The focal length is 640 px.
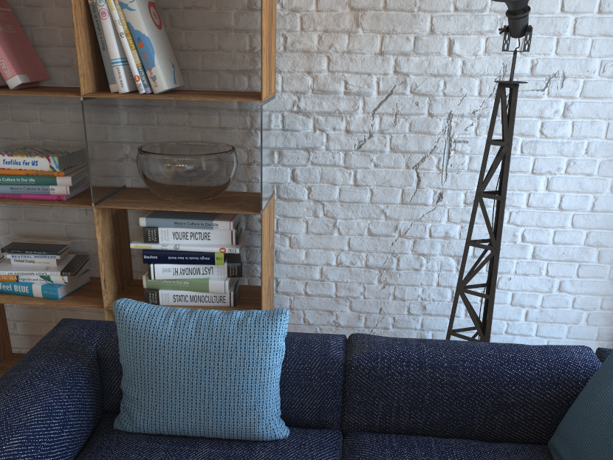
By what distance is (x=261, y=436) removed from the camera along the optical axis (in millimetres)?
1840

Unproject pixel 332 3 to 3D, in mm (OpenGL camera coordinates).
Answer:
(99, 862, -2651)

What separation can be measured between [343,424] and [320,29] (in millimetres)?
1547

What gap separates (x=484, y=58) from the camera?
2.66 metres

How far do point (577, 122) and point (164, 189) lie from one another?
165 cm

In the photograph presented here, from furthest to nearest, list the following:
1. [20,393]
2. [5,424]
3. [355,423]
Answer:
1. [355,423]
2. [20,393]
3. [5,424]

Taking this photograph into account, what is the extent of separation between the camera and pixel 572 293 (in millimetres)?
2871

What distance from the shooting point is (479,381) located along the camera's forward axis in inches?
75.3

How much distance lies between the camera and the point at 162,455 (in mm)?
1775

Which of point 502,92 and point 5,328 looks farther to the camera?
point 5,328

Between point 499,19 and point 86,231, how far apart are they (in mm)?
1952

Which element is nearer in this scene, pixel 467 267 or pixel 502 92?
pixel 502 92

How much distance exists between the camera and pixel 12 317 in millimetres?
3128

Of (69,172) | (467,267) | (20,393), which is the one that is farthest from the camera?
(467,267)

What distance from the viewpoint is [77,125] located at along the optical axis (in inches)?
112

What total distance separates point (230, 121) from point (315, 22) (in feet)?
1.69

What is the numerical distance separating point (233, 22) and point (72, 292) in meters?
1.30

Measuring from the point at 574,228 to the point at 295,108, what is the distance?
128 cm

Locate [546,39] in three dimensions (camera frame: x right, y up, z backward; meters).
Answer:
(0.91, 0.71, -2.62)

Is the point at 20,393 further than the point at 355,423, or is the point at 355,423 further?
the point at 355,423

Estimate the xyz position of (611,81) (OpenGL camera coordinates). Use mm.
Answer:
(1176, 563, -2643)

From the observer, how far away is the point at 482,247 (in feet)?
8.05

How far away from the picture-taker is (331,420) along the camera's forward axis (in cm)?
200
